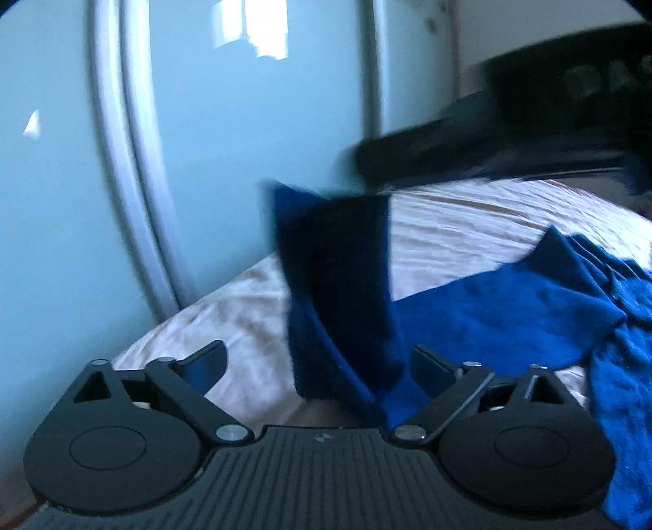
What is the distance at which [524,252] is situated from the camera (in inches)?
13.31

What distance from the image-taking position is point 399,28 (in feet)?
2.550

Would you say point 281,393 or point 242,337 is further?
point 242,337

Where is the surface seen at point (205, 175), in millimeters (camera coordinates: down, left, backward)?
(-196, 227, -556)

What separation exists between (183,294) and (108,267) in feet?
0.588

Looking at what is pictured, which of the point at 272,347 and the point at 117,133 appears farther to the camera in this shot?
the point at 117,133

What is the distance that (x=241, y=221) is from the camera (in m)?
0.667

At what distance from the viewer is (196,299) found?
0.621m

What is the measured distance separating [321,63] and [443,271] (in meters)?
0.650

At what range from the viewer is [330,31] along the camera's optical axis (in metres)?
0.626

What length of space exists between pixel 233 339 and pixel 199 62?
52.1 cm

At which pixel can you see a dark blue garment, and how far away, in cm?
(509,310), 24.2 cm

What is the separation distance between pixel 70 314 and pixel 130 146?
0.310m

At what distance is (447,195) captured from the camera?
1.595 feet

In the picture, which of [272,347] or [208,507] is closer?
[208,507]

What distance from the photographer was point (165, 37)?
14.23 inches

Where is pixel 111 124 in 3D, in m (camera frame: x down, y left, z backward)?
(-0.236, 0.326, -0.354)

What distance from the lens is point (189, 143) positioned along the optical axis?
19.73 inches
